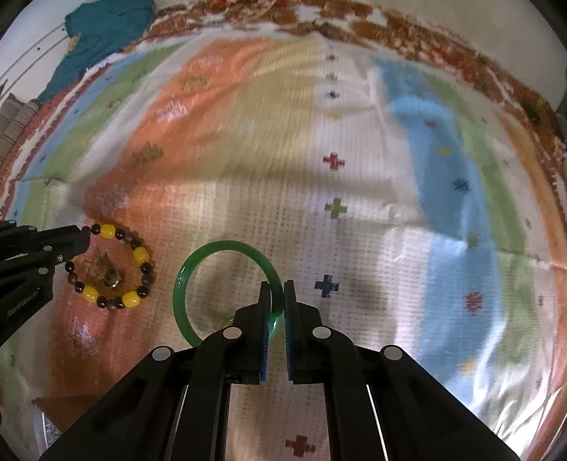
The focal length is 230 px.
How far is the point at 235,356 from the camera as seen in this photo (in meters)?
0.07

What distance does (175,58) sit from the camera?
29.3 cm

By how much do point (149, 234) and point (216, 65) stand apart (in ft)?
0.91

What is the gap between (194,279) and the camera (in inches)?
6.02

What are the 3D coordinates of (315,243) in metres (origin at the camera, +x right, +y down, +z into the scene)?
(0.023, 0.009, 0.161)

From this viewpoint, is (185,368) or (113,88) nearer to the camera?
(185,368)

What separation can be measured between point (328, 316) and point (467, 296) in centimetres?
13.0

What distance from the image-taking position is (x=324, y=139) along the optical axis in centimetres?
20.5

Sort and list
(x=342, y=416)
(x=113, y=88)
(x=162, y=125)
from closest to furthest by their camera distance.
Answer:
(x=342, y=416) → (x=162, y=125) → (x=113, y=88)

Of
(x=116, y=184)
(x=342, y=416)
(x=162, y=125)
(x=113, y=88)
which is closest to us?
(x=342, y=416)

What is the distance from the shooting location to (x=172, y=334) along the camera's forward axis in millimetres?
136

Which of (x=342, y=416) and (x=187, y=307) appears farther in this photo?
(x=187, y=307)

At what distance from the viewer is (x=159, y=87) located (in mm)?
251

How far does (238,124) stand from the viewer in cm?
21.4

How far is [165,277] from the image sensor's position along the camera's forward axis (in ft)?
0.50

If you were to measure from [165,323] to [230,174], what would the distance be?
0.12 metres

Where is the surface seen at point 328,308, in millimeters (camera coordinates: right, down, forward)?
(30, 52, 144)

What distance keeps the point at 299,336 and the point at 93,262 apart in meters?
0.19

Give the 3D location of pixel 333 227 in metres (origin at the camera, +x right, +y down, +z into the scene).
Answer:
(0.037, -0.002, 0.163)

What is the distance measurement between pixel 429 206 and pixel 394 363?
0.539ft

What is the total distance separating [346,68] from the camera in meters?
0.28

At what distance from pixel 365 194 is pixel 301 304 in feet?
0.37
